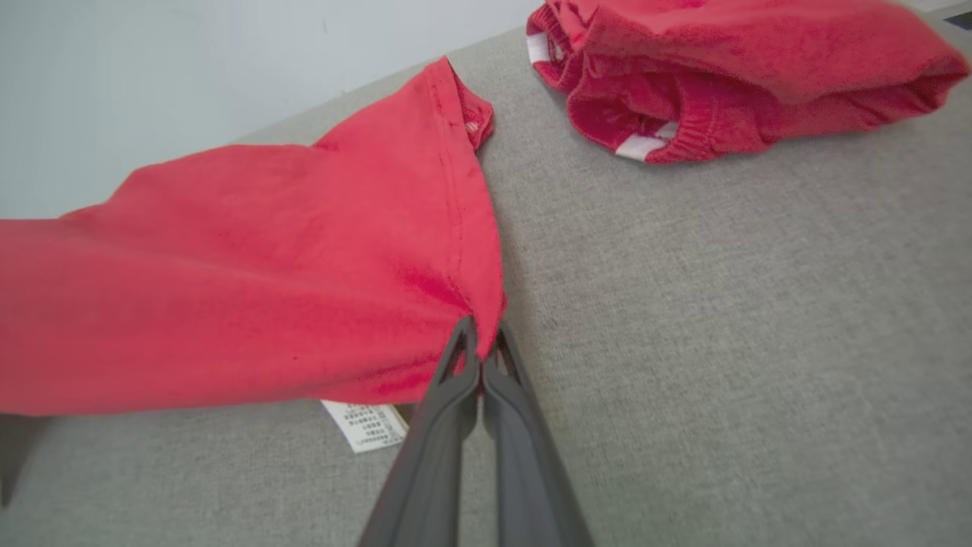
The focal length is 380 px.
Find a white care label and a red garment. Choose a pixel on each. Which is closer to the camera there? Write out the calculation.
White care label: at (365, 426), depth ≈ 13.7 cm
Red garment: at (267, 266), depth ≈ 17.5 cm
Depths: 13.7 < 17.5
Closer to the camera: white care label
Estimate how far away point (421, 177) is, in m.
0.181
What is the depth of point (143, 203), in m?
0.201
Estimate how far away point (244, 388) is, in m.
0.146
